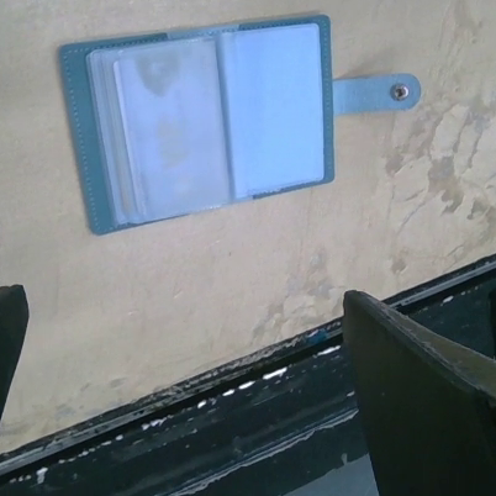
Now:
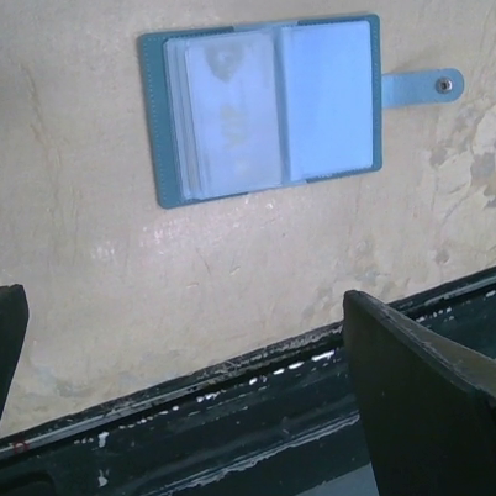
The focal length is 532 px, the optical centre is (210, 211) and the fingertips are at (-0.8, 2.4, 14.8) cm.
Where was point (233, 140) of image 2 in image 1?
[172, 159]
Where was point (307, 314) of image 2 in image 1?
[258, 332]
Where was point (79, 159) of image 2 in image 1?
out of view
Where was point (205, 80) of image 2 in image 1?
[137, 95]
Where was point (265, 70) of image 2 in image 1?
[205, 81]
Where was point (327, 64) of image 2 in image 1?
[272, 72]
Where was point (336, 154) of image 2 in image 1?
[284, 168]
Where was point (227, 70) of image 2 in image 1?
[162, 83]
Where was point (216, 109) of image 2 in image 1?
[152, 125]
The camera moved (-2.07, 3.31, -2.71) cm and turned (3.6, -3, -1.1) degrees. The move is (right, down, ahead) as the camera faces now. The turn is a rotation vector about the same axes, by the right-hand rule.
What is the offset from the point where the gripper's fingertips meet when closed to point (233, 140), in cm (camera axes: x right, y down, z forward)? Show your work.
Match in image 1: (172, 159)
Lens distortion: small
With the camera's turn undone = (172, 159) rotated by (-3.6, 3, 1.1) degrees = (201, 192)
Disparity in y = 192 - 140 = 52 px
Pixels from centre = 192 - 211 = -19 px
Depth = (focal length × move down - pixels from centre × move ahead) / disparity = (532 × 3.31 - (-19) × (-2.71)) / 52 = (1760.92 - 51.49) / 52 = 1709.43 / 52 = 32.9 cm
Right of the camera = (x - centre x) × depth / focal length = (233 - 210) × 32.9 / 532 = 1.4 cm
Down from the camera = (y - centre y) × depth / focal length = (140 - 211) × 32.9 / 532 = -4.4 cm
From the fingertips = (right, down, depth) - fingertips = (1.4, -4.4, 32.9) - (-0.8, 2.4, 14.8) = (2.2, -6.8, 18.1) cm
Between the fingers? no
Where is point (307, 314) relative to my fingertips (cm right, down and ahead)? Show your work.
Match in image 1: (258, 332)
Lens distortion: small
With the camera's turn undone = (258, 332) rotated by (-3.6, 3, 1.1) degrees = (285, 370)
Disparity in y = 370 - 314 = 56 px
Pixels from centre = 370 - 211 = 159 px
Depth = (focal length × move down - pixels from centre × move ahead) / disparity = (532 × 3.31 - 159 × (-2.71)) / 56 = (1760.92 - (-430.89)) / 56 = 2191.81 / 56 = 39.1 cm
Right of the camera = (x - centre x) × depth / focal length = (307 - 210) × 39.1 / 532 = 7.1 cm
Down from the camera = (y - centre y) × depth / focal length = (314 - 211) × 39.1 / 532 = 7.6 cm
From the fingertips = (right, down, depth) - fingertips = (7.1, 7.6, 39.1) - (-0.8, 2.4, 14.8) = (7.9, 5.2, 24.3) cm
Between the fingers? no
